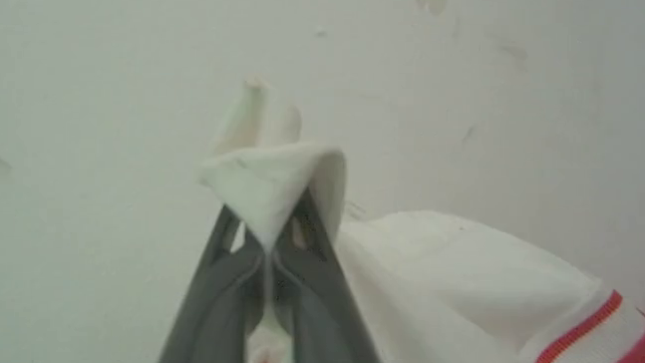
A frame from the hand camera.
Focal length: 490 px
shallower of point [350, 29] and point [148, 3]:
Point [148, 3].
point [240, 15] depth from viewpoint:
19.0 centimeters.
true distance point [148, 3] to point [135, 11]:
0.6 centimeters.
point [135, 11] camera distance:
17.7 centimeters.
